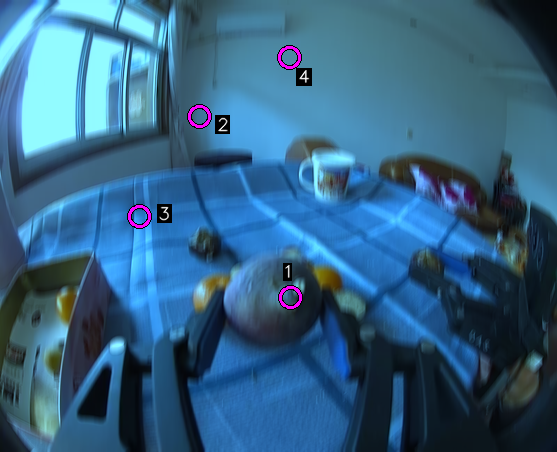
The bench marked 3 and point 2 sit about 2.39 meters from each other.
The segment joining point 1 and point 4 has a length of 2.70 meters.
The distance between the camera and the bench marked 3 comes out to 0.32 meters.
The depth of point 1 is 0.09 meters.
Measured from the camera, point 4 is 1.77 meters away.
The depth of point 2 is 2.14 meters.
